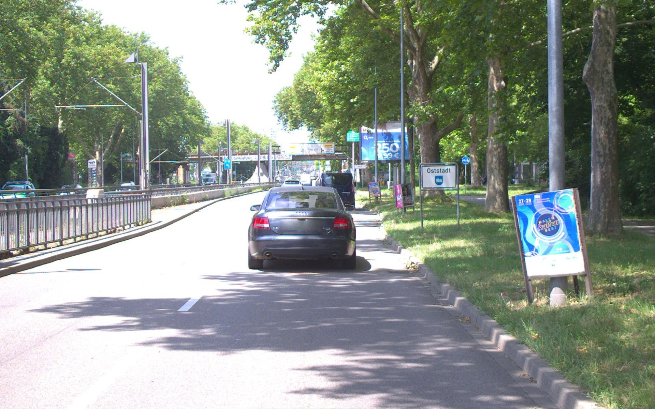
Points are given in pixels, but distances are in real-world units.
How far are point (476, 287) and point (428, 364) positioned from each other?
16.4ft

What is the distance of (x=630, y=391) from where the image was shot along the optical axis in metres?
7.32

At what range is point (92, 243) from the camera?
23890 mm

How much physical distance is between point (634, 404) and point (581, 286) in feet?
19.8

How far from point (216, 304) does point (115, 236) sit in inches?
520

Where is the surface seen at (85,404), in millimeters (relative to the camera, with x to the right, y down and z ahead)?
(-1577, 1333, 7687)

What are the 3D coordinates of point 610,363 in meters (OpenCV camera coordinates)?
(2.05, 1.16, 8.38)

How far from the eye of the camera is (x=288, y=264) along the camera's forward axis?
65.0 feet

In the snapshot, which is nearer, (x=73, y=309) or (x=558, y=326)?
(x=558, y=326)

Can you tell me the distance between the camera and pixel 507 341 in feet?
34.8

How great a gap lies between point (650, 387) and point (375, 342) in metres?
3.68

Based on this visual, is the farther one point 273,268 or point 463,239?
point 463,239

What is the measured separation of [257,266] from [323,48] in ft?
181

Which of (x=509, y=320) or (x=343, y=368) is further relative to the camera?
(x=509, y=320)

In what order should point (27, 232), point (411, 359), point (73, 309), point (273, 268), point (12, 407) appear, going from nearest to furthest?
1. point (12, 407)
2. point (411, 359)
3. point (73, 309)
4. point (273, 268)
5. point (27, 232)

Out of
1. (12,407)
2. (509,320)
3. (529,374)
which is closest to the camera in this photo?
(12,407)

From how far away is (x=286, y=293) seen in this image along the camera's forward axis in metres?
15.2

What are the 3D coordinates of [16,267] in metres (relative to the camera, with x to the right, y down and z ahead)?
(-4.77, 1.02, 18.06)

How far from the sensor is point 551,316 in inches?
441

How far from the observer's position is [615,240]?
2108 centimetres

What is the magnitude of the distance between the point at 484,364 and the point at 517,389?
3.26 ft

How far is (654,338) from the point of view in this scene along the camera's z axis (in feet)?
29.5

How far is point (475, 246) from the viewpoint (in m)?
20.8
